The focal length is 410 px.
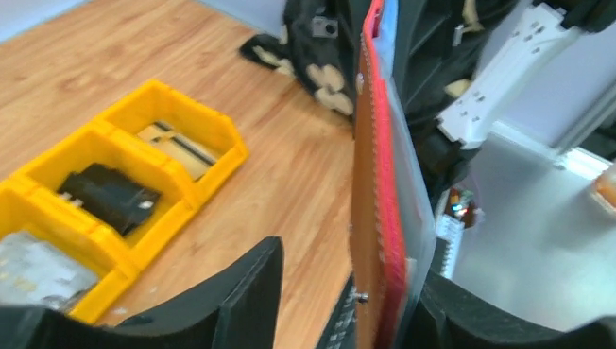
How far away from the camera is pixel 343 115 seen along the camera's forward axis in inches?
31.09

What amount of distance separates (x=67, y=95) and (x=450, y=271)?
67.3 cm

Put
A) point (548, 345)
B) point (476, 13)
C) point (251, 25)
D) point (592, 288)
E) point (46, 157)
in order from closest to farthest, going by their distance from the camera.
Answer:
point (548, 345) < point (46, 157) < point (476, 13) < point (592, 288) < point (251, 25)

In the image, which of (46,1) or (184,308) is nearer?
(184,308)

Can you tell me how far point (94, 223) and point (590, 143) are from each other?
257.4cm

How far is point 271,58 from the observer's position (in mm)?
836

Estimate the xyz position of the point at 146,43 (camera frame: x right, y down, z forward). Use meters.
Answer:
(-0.308, -0.252, 0.807)

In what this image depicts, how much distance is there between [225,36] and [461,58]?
1.574 feet

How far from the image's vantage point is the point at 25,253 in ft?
1.587

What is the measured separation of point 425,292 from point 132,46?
0.829 metres

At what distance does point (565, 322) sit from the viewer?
593 millimetres

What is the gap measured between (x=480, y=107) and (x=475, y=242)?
0.237 m

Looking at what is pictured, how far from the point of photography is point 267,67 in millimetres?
836

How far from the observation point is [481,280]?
612 millimetres

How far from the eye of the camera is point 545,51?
1.570ft

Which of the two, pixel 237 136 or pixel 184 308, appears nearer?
pixel 184 308

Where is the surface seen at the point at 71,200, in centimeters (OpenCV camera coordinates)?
(-30.8, 3.5, 54.4)

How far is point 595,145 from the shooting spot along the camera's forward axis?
2229mm

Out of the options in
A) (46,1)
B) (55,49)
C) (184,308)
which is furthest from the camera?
(46,1)

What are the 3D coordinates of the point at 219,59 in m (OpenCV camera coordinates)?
(-0.173, -0.226, 0.822)

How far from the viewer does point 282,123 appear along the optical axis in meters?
0.744

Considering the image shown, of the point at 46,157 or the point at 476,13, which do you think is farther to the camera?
the point at 476,13

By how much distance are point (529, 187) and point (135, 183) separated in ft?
2.288
